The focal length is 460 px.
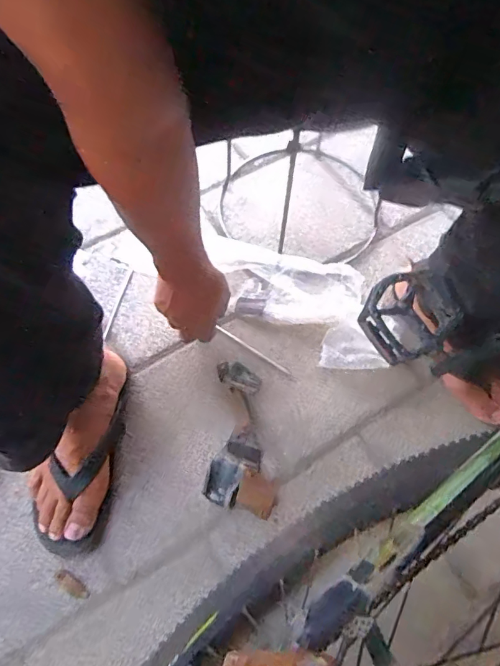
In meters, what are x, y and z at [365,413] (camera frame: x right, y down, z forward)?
(0.164, 0.115, 0.653)

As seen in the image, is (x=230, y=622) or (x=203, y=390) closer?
(x=230, y=622)

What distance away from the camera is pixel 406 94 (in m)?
0.413

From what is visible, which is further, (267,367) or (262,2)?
(267,367)

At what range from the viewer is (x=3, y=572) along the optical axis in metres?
0.583

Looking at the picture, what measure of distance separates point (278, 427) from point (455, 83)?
446 millimetres

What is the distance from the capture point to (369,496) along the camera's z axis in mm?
507

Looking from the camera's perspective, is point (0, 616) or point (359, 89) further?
point (0, 616)

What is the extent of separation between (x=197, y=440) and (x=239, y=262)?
0.286 metres

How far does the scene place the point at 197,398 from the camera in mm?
649

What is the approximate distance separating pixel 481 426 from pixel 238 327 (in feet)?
1.201

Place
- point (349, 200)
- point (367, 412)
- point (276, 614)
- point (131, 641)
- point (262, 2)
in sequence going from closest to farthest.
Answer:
point (262, 2) → point (276, 614) → point (131, 641) → point (367, 412) → point (349, 200)

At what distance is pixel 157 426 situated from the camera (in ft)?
2.105

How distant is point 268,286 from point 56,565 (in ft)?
1.575

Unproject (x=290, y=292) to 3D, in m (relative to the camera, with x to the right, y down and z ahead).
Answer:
(0.063, -0.062, 0.707)

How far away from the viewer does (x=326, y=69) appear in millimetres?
427

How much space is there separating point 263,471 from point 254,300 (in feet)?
0.832

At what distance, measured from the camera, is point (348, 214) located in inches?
31.29

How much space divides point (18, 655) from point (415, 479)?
1.675ft

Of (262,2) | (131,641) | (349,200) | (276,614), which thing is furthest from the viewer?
(349,200)

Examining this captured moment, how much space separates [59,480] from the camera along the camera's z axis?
548 millimetres

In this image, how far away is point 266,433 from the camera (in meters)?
0.633

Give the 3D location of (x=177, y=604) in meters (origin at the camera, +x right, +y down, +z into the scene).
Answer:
(-0.089, 0.333, 0.562)
